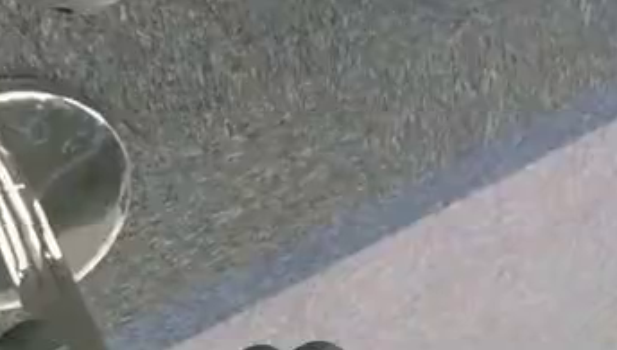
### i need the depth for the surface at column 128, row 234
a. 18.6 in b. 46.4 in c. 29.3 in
b

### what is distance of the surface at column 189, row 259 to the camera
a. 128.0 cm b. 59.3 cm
a

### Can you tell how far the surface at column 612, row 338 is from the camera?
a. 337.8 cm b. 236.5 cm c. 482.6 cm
b

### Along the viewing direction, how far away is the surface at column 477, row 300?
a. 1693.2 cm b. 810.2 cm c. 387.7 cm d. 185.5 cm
d

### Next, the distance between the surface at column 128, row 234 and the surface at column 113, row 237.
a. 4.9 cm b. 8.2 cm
a

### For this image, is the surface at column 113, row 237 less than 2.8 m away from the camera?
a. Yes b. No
a

